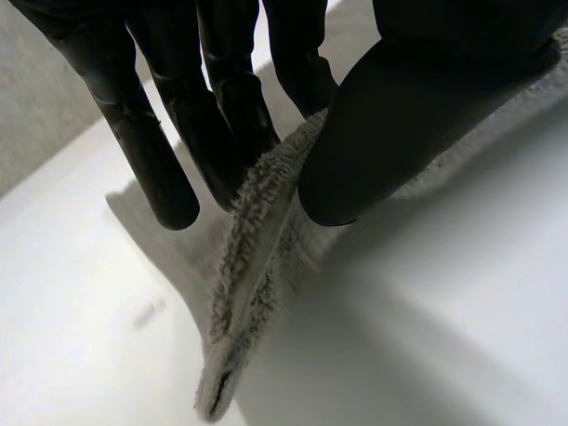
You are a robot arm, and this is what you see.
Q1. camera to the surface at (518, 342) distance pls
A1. Looks like 16.6 cm.

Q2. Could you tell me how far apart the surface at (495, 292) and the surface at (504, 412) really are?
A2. About 5.5 cm apart.

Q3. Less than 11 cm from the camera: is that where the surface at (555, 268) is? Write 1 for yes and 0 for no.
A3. 0

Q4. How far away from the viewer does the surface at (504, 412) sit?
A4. The depth is 15.3 cm.

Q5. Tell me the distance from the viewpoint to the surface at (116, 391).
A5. The depth is 23.7 cm.

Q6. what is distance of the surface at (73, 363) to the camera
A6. 26.7 cm from the camera.

